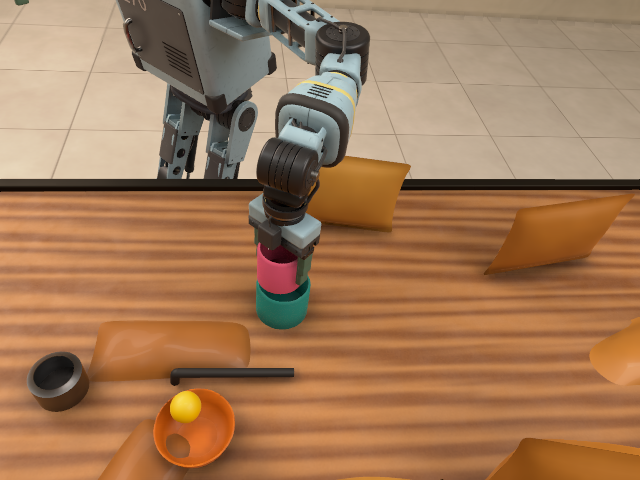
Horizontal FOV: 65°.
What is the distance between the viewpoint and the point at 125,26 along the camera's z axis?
128.3 centimetres

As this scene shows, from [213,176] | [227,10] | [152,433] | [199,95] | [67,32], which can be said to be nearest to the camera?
[152,433]

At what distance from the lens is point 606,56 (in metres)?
3.981

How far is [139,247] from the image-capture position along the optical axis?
1.047 meters

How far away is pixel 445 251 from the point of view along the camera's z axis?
44.45 inches

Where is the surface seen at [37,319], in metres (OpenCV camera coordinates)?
(-0.512, 0.144, 0.908)

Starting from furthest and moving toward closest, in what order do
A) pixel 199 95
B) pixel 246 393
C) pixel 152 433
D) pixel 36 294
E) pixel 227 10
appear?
pixel 199 95
pixel 227 10
pixel 36 294
pixel 246 393
pixel 152 433

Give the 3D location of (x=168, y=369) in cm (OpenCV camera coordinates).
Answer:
(-25.8, 22.1, 85.5)

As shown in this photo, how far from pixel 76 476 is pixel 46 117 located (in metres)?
2.493

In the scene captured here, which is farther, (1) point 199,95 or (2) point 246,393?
(1) point 199,95

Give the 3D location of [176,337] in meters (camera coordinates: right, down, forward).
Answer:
(-0.250, 0.170, 0.872)

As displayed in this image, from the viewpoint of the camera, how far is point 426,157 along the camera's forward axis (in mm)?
2824

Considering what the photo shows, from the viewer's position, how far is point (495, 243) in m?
1.163

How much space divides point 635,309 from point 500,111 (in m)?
2.437

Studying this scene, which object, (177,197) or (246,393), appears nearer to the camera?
(246,393)

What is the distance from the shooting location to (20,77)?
9.689 ft

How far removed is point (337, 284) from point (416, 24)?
11.751 ft

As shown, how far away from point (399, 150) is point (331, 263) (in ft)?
6.256

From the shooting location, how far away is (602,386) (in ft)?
3.062

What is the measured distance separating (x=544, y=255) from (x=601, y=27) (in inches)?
170.07

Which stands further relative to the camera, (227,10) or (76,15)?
(76,15)

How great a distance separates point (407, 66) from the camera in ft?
11.585

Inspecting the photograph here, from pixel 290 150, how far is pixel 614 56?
14.108 feet
